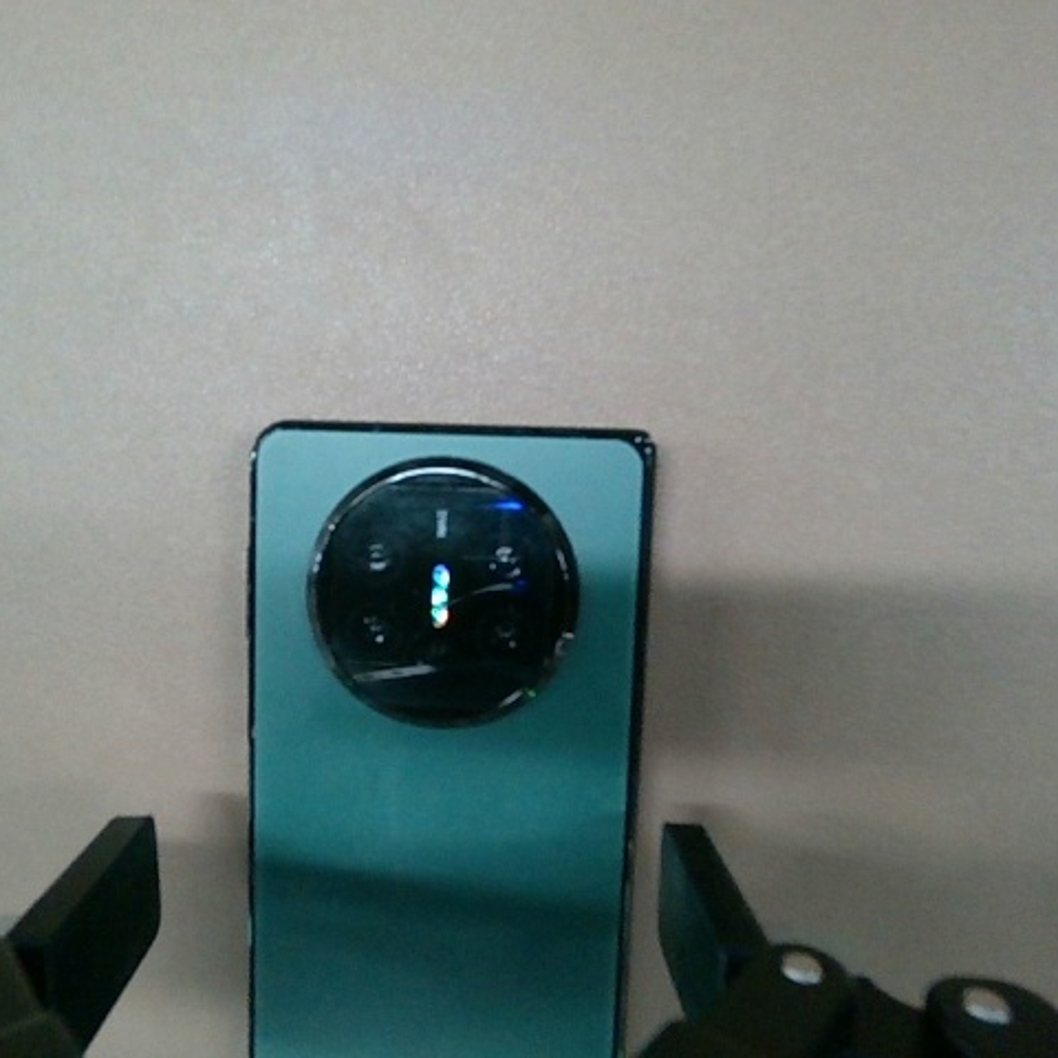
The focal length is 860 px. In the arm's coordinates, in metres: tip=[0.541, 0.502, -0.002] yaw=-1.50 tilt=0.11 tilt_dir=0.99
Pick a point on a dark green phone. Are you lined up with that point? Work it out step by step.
Dark green phone: at (448, 752)
Spot straight below the gripper: (416, 842)
Error right in the picture ≈ 0.008 m
Error up in the picture ≈ 0.022 m
Picture right, in the arm's axes = (cos(yaw), sin(yaw)) = (cos(-1.50), sin(-1.50)) = (0.071, -0.997)
Picture up, in the arm's axes = (-sin(yaw), cos(yaw)) = (0.997, 0.071)
Move = error right × picture right + error up × picture up = 0.008 × (0.071, -0.997) + 0.022 × (0.997, 0.071) = (0.023, -0.006) m
New position = tip + move = (0.541, 0.502) + (0.023, -0.006) = (0.564, 0.496) m
Length of the move = √(0.023² + (-0.006)²) = 0.024 m
Lined up (within 0.02 m)? 0.024 ≥ 0.02, so no
